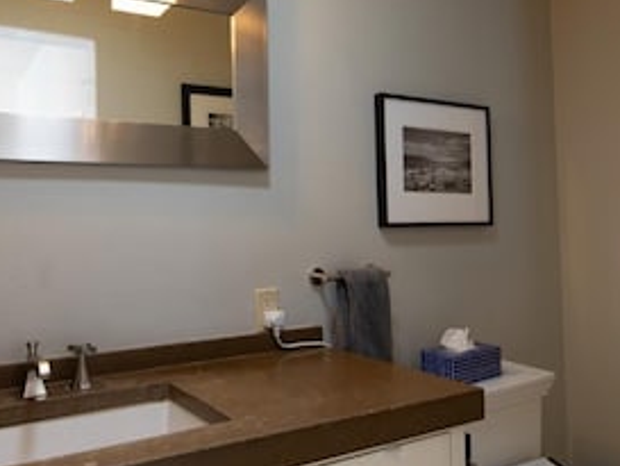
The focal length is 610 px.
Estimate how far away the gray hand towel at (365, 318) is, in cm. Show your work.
Opposite edges: (368, 264), (371, 358)
True size ≈ 25.0 cm
Apparent size = √((371 - 368)² + (358 - 264)²) = 94 px
Depth = focal length × true size / apparent size = 610 × 25.0 / 94 = 162.2 cm
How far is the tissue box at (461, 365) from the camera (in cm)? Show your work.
Opposite edges: (419, 366), (502, 361)
True size ≈ 22.9 cm
Apparent size = √((502 - 419)² + (366 - 361)²) = 83 px
Depth = focal length × true size / apparent size = 610 × 22.9 / 83 = 168.3 cm
